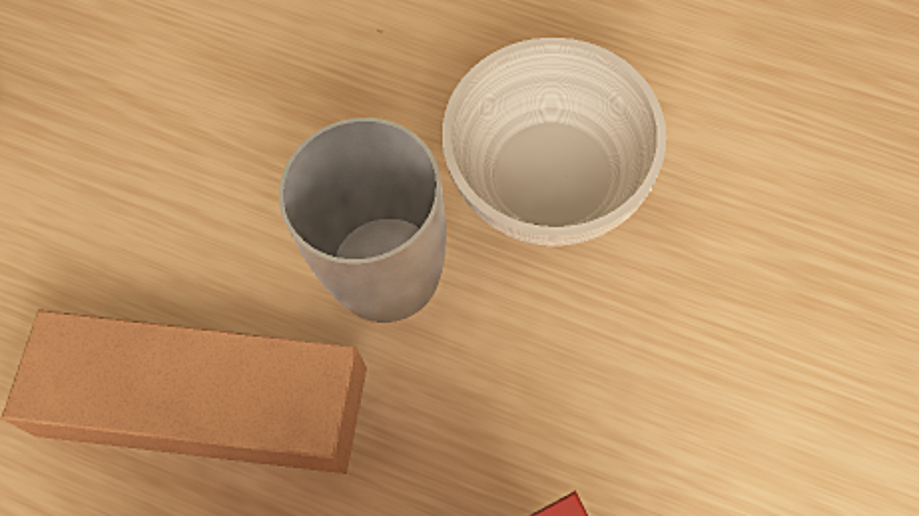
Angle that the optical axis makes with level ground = 69 deg
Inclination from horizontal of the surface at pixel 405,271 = 89 deg
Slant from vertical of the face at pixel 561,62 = 12 deg
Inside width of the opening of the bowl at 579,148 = 2.9 in
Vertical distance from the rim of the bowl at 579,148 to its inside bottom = 1.4 in
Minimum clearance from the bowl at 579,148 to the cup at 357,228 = 0.3 in
